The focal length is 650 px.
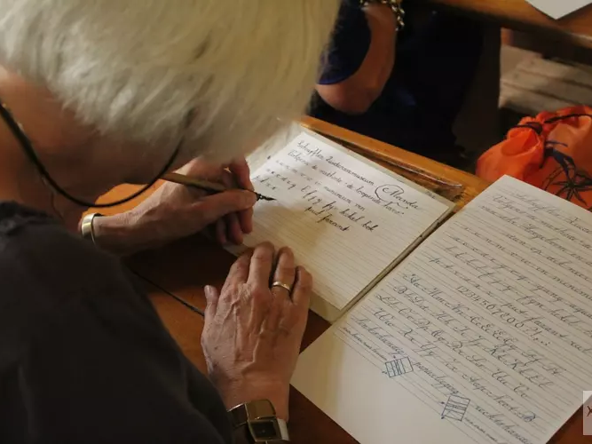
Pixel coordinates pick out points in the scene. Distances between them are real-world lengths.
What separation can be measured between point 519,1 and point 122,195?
0.72 metres

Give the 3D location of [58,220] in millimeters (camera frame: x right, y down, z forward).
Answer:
(-214, -1, 584)

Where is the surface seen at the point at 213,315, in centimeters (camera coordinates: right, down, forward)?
(-10, 11, 78)

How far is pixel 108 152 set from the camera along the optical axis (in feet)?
2.21

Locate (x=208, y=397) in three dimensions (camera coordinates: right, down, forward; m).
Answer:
(-0.08, 0.17, 0.61)

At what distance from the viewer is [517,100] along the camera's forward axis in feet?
6.61

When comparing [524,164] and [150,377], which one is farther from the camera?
[524,164]

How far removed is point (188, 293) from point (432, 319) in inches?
12.5

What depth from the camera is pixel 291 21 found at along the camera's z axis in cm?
59

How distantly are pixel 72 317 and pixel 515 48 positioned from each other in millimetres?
2065

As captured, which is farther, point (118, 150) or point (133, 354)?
point (118, 150)

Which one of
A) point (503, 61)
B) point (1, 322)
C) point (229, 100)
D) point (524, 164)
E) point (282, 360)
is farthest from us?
point (503, 61)

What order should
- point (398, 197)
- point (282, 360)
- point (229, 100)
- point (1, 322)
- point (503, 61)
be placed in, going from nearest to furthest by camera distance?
point (1, 322)
point (229, 100)
point (282, 360)
point (398, 197)
point (503, 61)

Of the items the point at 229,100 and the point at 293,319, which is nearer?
the point at 229,100

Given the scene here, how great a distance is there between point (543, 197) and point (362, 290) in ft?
0.89

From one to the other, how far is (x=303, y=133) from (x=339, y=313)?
0.36 metres

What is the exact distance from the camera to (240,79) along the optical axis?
0.60m

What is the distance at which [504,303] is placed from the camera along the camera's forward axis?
2.37 feet

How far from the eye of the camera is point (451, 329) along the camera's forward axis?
2.34 ft

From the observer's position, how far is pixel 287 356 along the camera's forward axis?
2.40 ft

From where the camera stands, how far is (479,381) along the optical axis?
66cm

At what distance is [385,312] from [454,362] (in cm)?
11

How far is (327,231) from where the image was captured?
0.88m
